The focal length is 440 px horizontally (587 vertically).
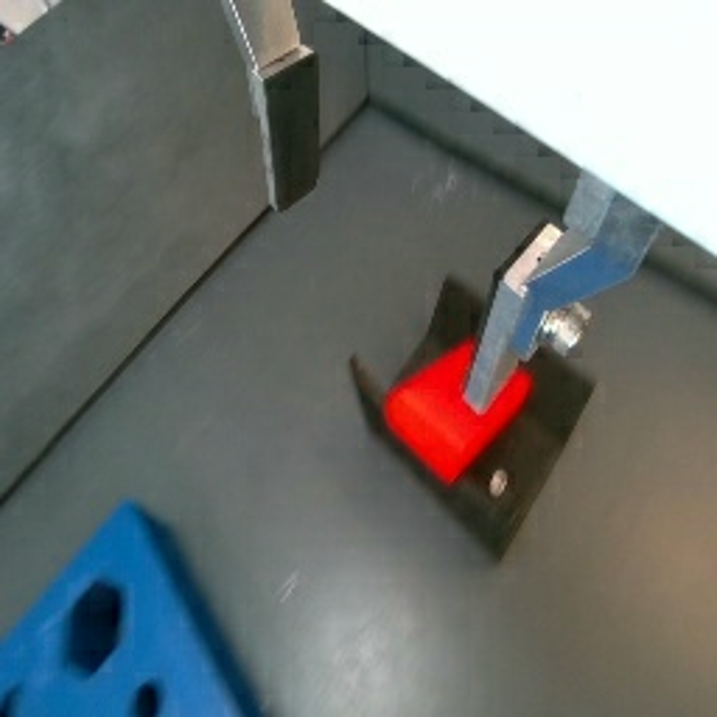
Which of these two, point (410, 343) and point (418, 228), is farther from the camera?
point (418, 228)

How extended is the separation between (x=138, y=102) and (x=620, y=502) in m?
0.463

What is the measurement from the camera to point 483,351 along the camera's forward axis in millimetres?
119

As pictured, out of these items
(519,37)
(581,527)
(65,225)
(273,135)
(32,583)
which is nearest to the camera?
(519,37)

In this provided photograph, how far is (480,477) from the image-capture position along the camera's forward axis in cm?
30.5

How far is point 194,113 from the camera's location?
1.376ft

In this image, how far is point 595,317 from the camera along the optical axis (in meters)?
0.345

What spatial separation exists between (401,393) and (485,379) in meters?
0.138

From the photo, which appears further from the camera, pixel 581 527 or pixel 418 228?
pixel 418 228

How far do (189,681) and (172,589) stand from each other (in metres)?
0.043

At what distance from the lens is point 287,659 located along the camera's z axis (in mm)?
289

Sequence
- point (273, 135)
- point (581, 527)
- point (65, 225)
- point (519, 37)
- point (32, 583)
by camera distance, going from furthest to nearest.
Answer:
point (65, 225) → point (32, 583) → point (581, 527) → point (273, 135) → point (519, 37)

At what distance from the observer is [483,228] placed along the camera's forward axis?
40.0cm

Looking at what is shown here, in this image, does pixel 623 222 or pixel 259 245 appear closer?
pixel 623 222

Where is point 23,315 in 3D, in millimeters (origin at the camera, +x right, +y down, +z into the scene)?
(-281, -30, 374)

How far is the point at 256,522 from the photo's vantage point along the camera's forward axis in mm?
330

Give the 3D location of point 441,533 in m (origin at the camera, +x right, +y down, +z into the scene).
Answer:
(0.063, 0.089, 0.302)

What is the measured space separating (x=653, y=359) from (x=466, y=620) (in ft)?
0.659

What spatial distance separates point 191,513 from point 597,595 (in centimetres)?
28.8

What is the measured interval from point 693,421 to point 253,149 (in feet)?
1.354

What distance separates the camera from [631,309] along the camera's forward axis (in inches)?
13.44

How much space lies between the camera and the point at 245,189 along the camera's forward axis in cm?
44.3

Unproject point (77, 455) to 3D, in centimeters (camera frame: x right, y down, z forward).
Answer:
(-24.2, 6.2, 38.5)
